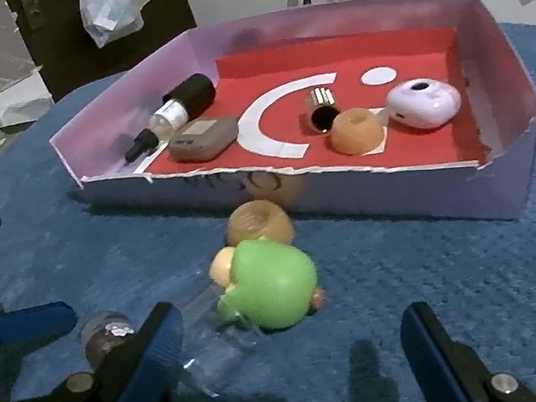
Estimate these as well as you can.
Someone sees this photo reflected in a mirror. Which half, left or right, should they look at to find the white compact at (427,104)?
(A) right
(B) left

(B)

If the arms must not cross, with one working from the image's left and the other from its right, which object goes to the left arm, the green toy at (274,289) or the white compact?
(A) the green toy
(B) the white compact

(A)

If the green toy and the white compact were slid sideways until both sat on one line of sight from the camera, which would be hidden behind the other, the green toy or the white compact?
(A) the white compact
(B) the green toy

(A)

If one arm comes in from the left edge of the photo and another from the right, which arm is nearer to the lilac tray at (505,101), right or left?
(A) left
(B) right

(B)

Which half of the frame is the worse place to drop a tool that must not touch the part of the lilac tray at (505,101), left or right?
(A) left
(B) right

(B)

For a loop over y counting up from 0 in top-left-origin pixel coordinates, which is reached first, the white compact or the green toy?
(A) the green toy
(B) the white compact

(B)

